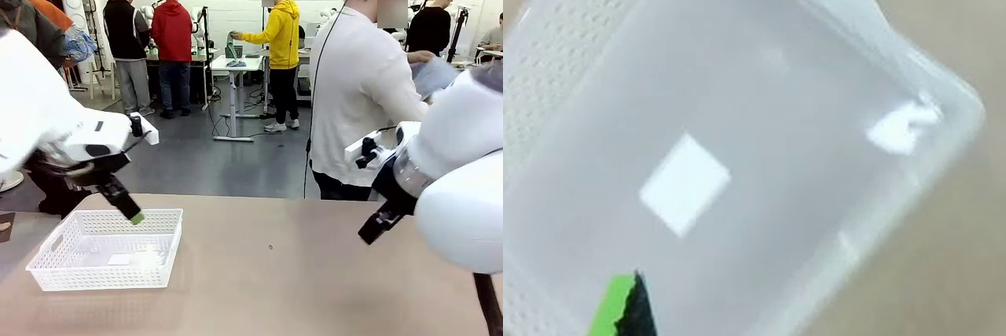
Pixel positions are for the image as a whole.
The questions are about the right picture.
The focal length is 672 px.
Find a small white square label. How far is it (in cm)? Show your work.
Position in the image: (687, 183)
Edges: (660, 165), (708, 205)
Size in the image = √((708 - 660)² + (205 - 165)²) = 62 px
True size ≈ 3.8 cm
Depth = focal length × true size / size in the image = 672 × 3.8 / 62 = 41.2 cm
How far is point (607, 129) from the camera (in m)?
0.40
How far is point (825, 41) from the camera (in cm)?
37.3
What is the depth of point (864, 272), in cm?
36.7
